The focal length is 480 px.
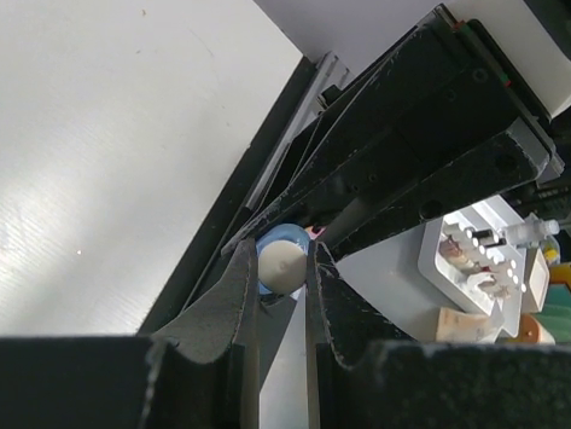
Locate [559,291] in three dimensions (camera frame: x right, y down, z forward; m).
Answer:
(1.323, 0.372, 2.266)

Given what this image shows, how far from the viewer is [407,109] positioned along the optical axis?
0.181 m

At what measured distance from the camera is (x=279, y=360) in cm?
59.5

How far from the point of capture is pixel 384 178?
8.07 inches

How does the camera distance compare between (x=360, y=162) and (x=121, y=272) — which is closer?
(x=360, y=162)

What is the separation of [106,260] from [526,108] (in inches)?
16.95

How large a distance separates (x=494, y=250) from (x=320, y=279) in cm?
84.1

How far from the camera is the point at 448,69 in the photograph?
0.548ft

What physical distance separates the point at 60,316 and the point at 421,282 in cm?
57.1

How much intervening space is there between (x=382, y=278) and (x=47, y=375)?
74.2cm

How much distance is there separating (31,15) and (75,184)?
0.188 meters

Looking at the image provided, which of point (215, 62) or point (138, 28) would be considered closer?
point (138, 28)

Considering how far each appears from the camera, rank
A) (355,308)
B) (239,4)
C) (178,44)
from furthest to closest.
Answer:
(239,4) > (178,44) > (355,308)

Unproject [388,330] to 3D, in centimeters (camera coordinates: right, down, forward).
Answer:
(1.8, 2.0, 8.1)

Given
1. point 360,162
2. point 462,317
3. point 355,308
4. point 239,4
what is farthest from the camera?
point 462,317

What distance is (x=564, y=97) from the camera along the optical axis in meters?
0.166

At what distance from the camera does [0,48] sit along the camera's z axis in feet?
1.531

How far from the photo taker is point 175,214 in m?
0.552

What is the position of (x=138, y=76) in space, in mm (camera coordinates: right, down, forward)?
(-175, -163, 557)

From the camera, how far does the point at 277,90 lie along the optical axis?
694mm

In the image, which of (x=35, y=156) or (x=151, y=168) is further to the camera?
(x=151, y=168)

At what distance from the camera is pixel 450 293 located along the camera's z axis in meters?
0.816

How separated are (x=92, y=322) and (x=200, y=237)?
5.99 inches
